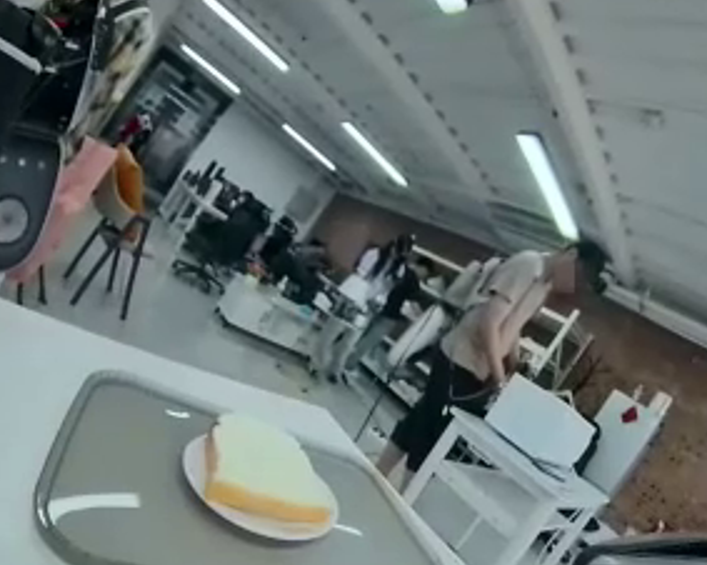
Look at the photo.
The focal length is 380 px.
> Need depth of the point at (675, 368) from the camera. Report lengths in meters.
roughly 2.771 m
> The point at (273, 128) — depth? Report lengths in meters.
roughly 6.492 m
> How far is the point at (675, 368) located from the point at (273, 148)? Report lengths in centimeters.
roughly 644.1 cm
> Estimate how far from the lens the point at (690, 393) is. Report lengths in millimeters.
roughly 2540 mm
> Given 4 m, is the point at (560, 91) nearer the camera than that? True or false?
true
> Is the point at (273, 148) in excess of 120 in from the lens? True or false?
true
